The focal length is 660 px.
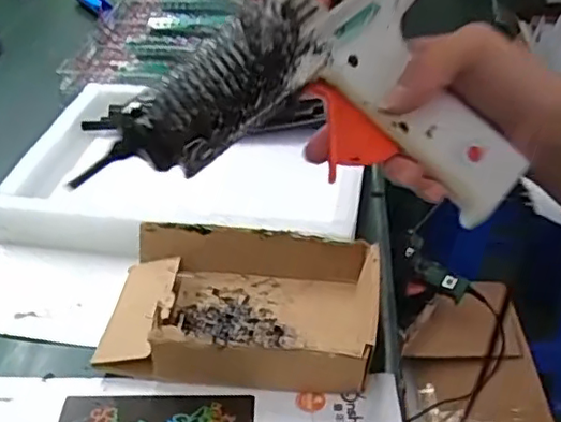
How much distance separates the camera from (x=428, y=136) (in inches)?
13.87

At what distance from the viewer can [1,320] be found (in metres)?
0.556

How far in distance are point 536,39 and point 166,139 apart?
1.896 metres

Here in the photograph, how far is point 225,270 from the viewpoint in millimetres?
600

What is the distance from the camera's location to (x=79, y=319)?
55.8cm

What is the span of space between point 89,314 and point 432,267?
2.214 feet

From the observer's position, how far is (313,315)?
0.561 meters

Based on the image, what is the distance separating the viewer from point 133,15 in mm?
1055

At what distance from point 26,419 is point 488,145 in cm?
37.2

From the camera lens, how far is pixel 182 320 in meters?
0.557

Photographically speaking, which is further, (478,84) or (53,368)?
(53,368)

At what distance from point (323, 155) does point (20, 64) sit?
2.476 feet

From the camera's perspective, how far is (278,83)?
345mm

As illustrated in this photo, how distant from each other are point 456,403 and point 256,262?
52.9cm

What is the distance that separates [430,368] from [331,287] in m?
0.509

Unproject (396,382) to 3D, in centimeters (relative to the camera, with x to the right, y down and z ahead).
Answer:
(9.0, 13.3, 49.9)

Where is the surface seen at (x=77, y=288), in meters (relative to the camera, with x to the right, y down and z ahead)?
(-0.182, 0.070, 0.590)

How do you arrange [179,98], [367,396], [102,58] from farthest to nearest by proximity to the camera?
[102,58] → [367,396] → [179,98]

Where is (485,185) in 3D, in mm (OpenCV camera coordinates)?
(110, -13, 362)

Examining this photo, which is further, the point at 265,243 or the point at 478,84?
the point at 265,243

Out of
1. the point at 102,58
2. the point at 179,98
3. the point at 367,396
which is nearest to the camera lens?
the point at 179,98

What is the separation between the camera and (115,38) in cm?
97.6
